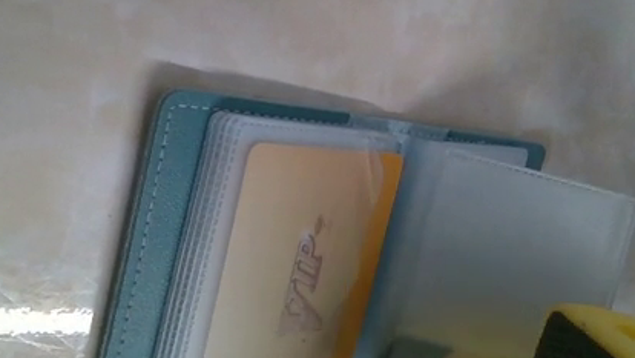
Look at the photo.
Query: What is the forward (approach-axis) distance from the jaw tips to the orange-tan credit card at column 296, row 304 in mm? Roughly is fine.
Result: 50 mm
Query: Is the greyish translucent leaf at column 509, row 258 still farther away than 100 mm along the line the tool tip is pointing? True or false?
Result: false
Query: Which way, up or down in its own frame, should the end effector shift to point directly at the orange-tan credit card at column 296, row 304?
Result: down
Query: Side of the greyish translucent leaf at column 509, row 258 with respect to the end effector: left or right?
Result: right
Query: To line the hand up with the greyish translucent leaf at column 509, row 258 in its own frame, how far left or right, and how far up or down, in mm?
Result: 77 mm to the right, 42 mm down
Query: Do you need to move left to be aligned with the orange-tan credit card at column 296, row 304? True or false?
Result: false
